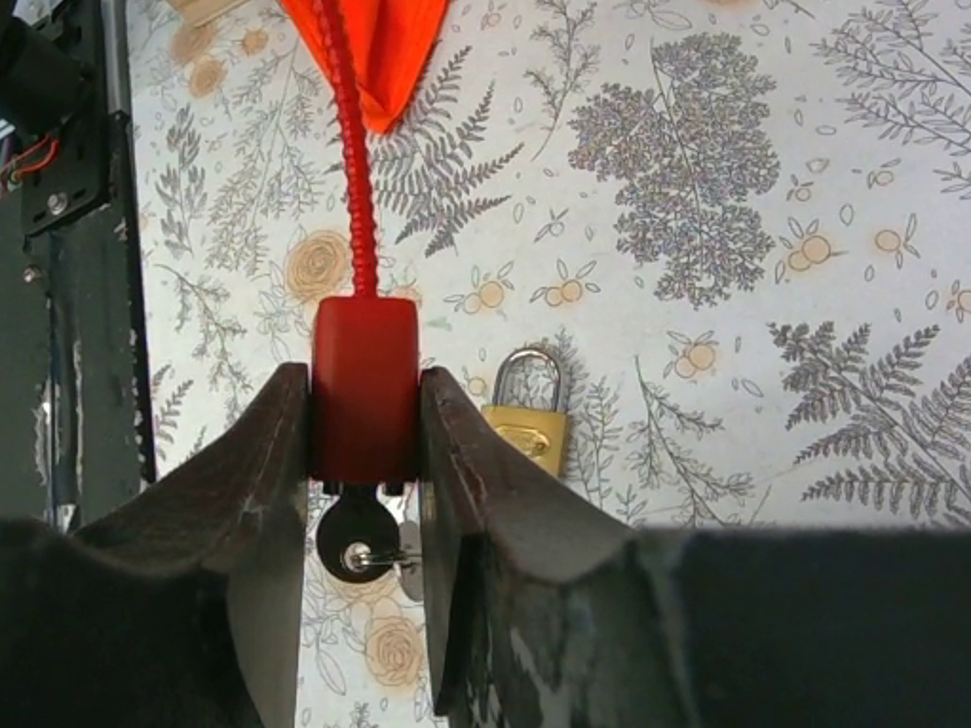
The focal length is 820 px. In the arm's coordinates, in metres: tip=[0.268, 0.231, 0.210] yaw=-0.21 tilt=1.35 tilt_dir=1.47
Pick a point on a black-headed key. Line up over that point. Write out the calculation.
Black-headed key: pixel (352, 535)
Where the gripper would land: (366, 384)
Offset right in the picture: about 0.000 m
Offset up in the picture: about -0.027 m
Picture right, in the arm's axes = (cos(yaw), sin(yaw)) = (cos(-0.21), sin(-0.21)) = (0.978, -0.208)
Picture up, in the arm's axes = (-sin(yaw), cos(yaw)) = (0.208, 0.978)
Move = offset right * picture right + offset up * picture up = 0.000 * (0.978, -0.208) + (-0.027) * (0.208, 0.978) = (-0.006, -0.026) m
Target = tip + move = (0.268, 0.231) + (-0.006, -0.026) = (0.262, 0.205) m
Length of the move = sqrt((-0.006)^2 + (-0.026)^2) = 0.027 m
Lined up before the move (within 0.02 m)? 0.027 >= 0.02, so no
